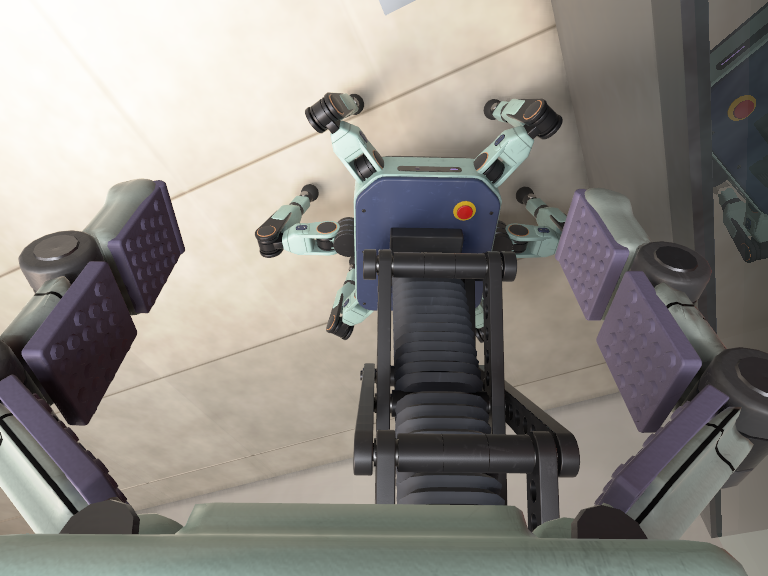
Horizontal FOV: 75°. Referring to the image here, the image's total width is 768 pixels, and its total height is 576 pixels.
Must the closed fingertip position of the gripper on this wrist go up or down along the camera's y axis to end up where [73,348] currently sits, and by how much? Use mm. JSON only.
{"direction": "down", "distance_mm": 31}

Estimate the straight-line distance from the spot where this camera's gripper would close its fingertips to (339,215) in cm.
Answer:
129.6

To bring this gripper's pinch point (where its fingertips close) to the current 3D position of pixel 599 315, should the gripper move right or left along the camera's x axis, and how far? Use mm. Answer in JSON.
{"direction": "right", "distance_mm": 57}

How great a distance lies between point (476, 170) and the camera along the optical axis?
1.041 metres

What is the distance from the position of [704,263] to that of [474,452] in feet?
1.659

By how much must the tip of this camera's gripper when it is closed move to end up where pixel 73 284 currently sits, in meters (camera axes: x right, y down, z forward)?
(-0.057, 0.019, -0.040)

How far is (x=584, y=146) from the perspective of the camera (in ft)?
4.060

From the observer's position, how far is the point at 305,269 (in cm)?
154.4

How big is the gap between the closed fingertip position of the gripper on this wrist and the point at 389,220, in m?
0.947

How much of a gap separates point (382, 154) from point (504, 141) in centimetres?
38.2

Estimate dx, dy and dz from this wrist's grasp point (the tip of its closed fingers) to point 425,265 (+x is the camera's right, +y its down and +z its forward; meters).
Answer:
(0.073, -0.018, 0.701)

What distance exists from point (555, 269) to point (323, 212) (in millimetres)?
728

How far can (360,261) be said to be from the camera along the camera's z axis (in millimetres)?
1151

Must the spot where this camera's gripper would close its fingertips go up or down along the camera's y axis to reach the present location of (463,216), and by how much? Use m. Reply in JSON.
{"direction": "up", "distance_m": 0.132}

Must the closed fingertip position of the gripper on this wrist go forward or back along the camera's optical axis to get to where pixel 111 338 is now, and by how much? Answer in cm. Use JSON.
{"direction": "back", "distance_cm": 3.3}

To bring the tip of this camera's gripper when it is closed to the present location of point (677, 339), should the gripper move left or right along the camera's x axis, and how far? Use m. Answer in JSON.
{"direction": "right", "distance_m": 0.057}

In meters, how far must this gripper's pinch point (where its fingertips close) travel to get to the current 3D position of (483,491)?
0.610

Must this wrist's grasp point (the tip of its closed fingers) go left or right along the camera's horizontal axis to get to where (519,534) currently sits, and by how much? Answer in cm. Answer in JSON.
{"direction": "right", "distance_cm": 1.8}

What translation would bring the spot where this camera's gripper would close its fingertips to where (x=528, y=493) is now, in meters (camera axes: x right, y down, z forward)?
(0.177, 0.267, 0.465)

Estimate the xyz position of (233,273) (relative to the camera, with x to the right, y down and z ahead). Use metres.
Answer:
(-0.466, -0.045, 1.554)
